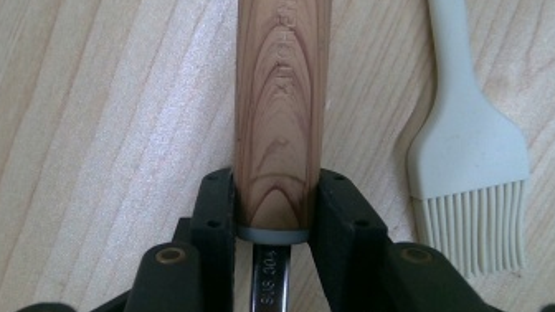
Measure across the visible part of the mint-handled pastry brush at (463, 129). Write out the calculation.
Actual span ≈ 2.6 cm
Endpoints: (422, 129), (519, 129)
Apparent span = 519 - 422 = 97 px
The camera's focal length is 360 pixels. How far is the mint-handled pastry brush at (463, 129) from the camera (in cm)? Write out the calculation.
Distance = focal length * actual span / apparent span = 360 * 2.6 / 97 = 9.6 cm
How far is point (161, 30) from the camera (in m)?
0.102
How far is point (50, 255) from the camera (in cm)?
11.3
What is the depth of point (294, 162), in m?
0.081
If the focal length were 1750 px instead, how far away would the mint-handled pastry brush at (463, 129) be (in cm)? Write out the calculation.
Distance = focal length * actual span / apparent span = 1750 * 2.6 / 97 = 46.9 cm
